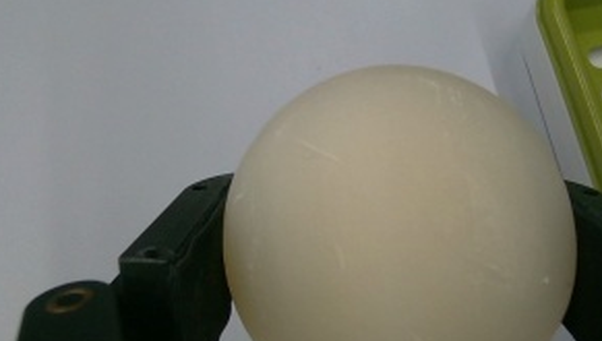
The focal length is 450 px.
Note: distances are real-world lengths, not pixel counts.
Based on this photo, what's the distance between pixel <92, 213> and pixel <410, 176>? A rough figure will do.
approx. 6 inches

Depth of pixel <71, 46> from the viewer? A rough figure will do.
approx. 9 inches

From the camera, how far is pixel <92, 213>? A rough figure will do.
approx. 8 inches

